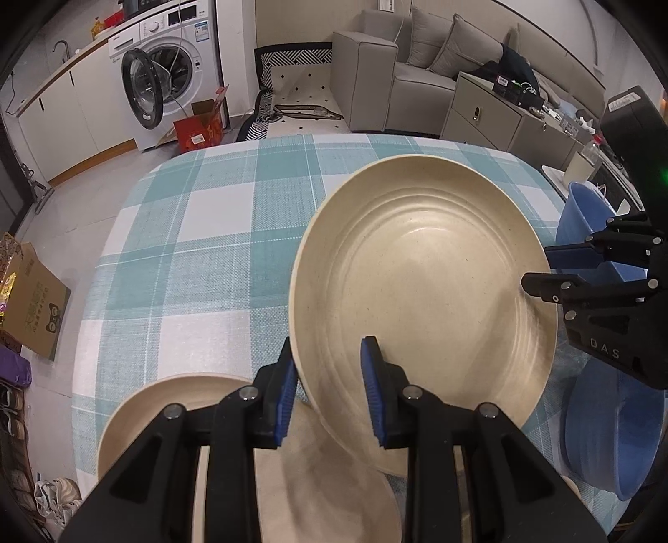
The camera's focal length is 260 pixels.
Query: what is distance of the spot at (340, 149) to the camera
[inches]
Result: 11.7
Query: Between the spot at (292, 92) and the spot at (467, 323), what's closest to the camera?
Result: spot at (467, 323)
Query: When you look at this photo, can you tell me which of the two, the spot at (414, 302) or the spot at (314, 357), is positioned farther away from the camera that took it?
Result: spot at (414, 302)
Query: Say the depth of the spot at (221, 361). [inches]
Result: 6.2
